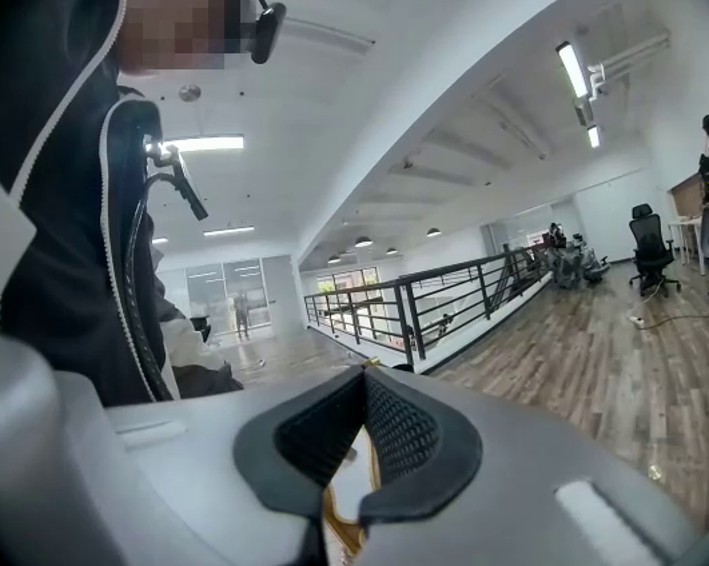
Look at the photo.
Prompt: Which lies at a shorter distance from the camera: point 365,91 or point 294,355?
Response: Point 365,91

Prompt: Along the viewing direction, how far away is point 289,143, in cm?
Response: Roughly 288 cm

Prompt: Find the distance between point 536,358 and point 293,138. I need it in cm.
Response: Roughly 433 cm

Prompt: Measure how much further back point 545,166 is relative to point 293,138. I need it in cm.
Response: Roughly 90 cm

Prompt: Please compute the straight-line distance between point 294,355 and point 365,91. I need it in cm.
Response: Roughly 400 cm

Prompt: point 536,358 further than 62 cm from cam
Response: Yes

Prompt: I need to know if point 325,134 is closer than 130 cm to the camera.
Response: No

Prompt: Determine the distance from point 289,143 to point 325,134. I need it in cm.
Response: Roughly 65 cm

